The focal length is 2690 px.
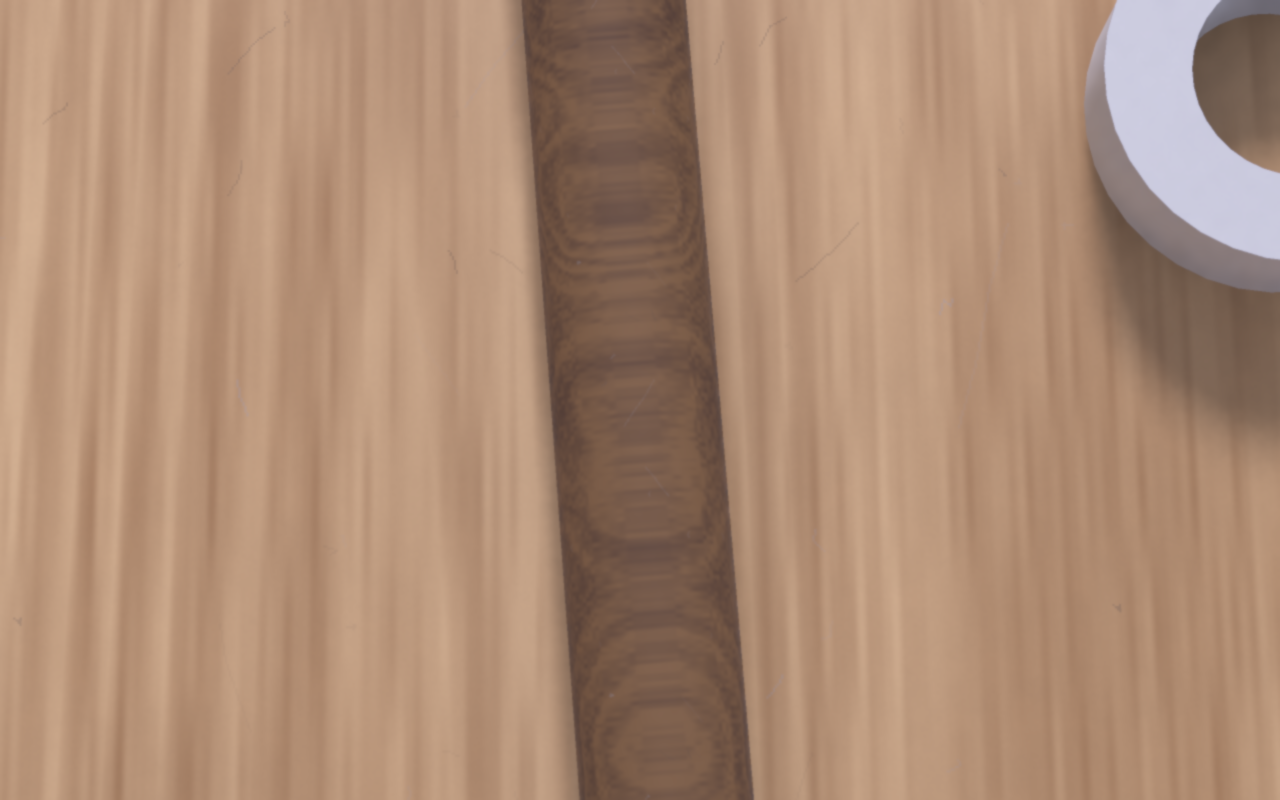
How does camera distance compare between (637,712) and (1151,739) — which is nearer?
(637,712)

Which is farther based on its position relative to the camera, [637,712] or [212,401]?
[212,401]

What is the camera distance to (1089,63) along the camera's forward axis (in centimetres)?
42.1

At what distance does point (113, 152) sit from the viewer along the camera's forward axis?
418 mm

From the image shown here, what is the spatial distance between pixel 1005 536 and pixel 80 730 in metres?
0.142

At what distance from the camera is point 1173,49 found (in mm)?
401

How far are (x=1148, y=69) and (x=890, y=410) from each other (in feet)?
0.210

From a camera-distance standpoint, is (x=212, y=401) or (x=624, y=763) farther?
(x=212, y=401)

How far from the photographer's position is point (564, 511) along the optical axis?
0.390m

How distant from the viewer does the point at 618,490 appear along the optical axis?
0.382 meters

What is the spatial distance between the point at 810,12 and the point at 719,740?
11.9cm

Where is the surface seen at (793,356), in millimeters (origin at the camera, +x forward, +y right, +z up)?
(412, 24, 7)

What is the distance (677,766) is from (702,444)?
47mm

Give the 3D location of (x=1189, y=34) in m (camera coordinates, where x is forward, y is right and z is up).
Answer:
(0.402, 0.082, 0.055)

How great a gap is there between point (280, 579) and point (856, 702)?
0.290 feet

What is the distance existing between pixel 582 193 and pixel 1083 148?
0.270 feet

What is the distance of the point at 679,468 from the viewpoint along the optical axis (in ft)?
1.260

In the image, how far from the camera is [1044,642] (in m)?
0.403

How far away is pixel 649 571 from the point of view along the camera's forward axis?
1.246 ft

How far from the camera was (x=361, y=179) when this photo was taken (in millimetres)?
418

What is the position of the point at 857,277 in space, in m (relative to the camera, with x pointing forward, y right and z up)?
(0.414, 0.034, 0.019)
